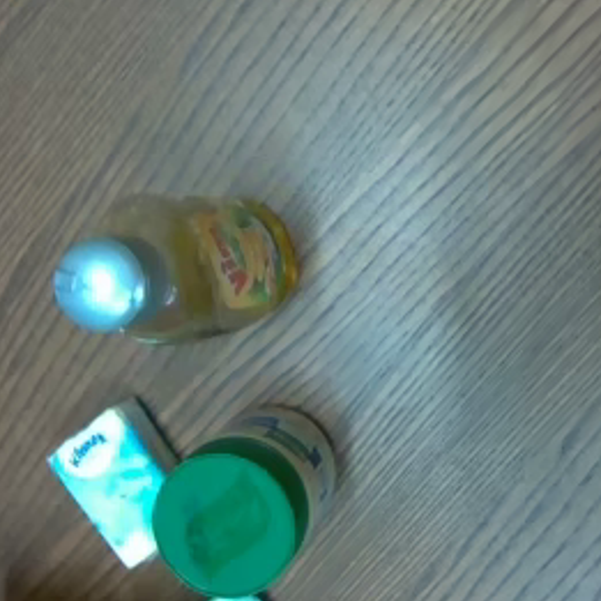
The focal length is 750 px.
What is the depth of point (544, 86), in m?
0.370
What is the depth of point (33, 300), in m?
0.423
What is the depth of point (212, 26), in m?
0.395
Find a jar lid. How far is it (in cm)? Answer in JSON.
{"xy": [226, 537], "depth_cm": 32.5}
